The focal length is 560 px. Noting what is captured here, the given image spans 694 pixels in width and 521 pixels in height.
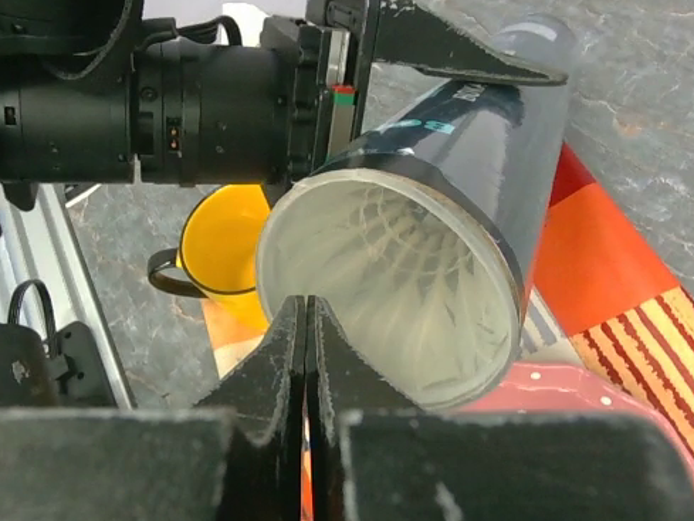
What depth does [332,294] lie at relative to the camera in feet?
0.497

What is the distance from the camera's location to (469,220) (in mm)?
118

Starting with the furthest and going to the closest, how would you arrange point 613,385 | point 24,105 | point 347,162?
1. point 613,385
2. point 24,105
3. point 347,162

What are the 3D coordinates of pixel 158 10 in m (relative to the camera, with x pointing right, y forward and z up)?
(-0.179, 0.503, 0.237)

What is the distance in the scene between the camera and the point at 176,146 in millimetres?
199

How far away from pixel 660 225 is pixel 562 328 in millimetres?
107

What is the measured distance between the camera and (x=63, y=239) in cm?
50.5

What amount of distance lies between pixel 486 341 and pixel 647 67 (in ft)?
1.418

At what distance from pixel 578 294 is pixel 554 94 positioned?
0.636ft

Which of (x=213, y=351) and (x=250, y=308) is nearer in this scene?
(x=250, y=308)

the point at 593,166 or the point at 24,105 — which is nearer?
the point at 24,105

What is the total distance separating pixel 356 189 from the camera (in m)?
0.139

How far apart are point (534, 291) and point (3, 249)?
0.475 meters

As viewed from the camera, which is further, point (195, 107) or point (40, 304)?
point (40, 304)

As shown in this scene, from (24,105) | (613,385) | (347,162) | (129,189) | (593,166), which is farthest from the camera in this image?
(129,189)

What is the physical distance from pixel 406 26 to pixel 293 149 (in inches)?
2.29

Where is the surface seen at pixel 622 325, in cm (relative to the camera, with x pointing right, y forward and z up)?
(17.9, 37.3, -4.2)

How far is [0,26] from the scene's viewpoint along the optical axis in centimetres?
15.4

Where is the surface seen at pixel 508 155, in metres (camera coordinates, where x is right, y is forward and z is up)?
(0.046, 0.159, 0.030)

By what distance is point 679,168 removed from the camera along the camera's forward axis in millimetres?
418

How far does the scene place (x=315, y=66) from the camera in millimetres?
187

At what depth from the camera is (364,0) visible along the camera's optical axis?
175 mm

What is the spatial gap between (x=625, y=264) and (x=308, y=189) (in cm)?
32.8
